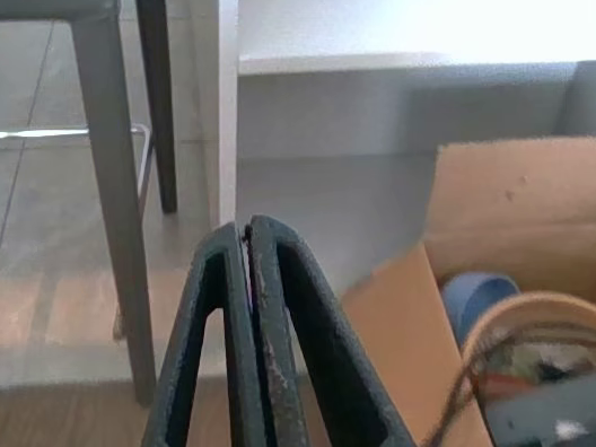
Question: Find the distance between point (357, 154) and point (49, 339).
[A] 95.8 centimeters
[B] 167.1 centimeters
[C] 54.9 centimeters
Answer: C

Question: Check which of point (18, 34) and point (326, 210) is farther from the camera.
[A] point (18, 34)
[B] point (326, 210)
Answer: A

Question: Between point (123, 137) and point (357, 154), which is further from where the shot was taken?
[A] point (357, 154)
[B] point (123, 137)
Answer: A

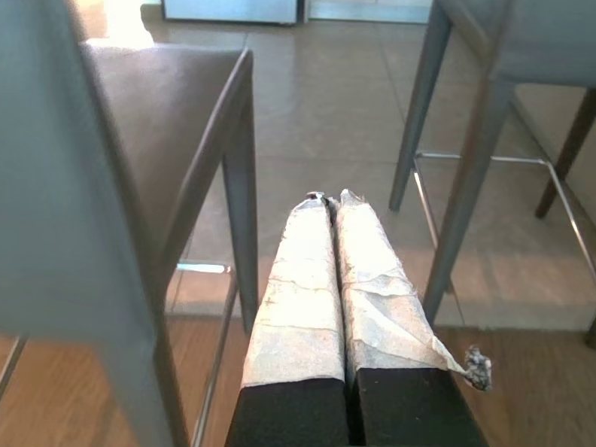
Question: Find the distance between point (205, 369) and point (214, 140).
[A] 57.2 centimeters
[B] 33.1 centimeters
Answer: A

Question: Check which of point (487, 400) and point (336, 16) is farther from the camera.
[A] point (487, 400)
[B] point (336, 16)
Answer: B

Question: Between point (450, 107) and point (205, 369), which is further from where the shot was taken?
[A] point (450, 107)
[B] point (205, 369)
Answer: A

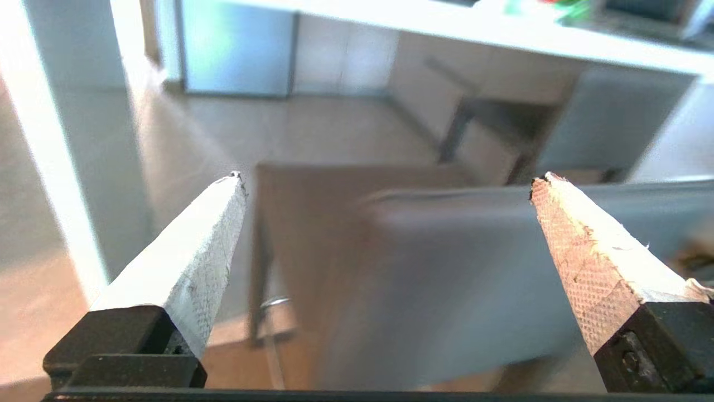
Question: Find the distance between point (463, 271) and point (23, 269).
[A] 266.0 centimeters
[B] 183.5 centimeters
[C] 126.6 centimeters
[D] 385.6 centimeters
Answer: C

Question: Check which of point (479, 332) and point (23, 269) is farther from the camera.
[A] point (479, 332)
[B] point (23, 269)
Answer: B

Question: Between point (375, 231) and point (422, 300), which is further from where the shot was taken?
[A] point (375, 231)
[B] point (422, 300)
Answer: B

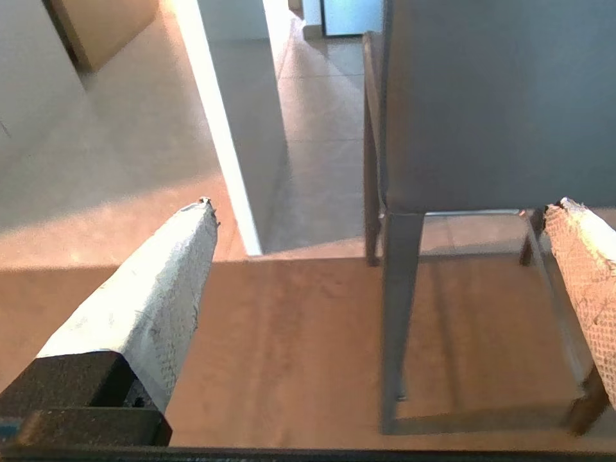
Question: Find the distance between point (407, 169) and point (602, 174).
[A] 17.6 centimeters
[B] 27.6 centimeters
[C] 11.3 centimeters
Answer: A

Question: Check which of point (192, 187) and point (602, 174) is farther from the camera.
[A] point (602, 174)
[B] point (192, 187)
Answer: B

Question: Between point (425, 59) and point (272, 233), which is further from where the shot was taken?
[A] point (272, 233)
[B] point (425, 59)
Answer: A

